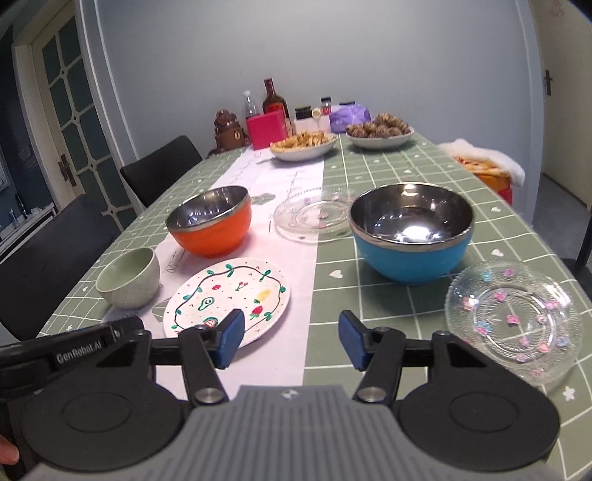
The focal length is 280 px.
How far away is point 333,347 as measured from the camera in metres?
0.23

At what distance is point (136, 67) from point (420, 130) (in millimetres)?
1364

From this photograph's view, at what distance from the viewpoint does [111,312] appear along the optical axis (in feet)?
1.09

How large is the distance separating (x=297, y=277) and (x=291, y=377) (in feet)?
0.42

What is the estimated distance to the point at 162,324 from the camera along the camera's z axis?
0.29 m

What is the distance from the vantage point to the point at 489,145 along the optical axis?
3.320ft

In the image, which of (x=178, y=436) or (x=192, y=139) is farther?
(x=192, y=139)

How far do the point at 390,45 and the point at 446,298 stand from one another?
1.12 m

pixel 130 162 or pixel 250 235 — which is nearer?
pixel 250 235

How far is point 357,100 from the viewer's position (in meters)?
1.01

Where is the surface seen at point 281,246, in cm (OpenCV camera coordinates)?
(-1.4, -0.4, 37.7)

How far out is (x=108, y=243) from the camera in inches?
25.03

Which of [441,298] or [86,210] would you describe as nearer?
[441,298]

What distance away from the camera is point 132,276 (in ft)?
1.17

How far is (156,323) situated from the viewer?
297mm

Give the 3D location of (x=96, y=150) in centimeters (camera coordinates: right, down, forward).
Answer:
(-123.4, -62.9, 135.0)

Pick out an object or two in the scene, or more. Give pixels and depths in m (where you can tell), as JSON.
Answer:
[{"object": "blue steel-lined bowl", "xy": [411, 237]}, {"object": "pink box", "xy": [266, 130], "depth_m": 0.897}, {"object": "flowered glass plate", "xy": [514, 322]}, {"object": "orange steel-lined bowl", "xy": [211, 222], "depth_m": 0.332}, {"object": "green bowl", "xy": [128, 278]}, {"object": "painted plate", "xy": [229, 292], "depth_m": 0.312}]

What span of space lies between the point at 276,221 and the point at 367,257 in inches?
7.67
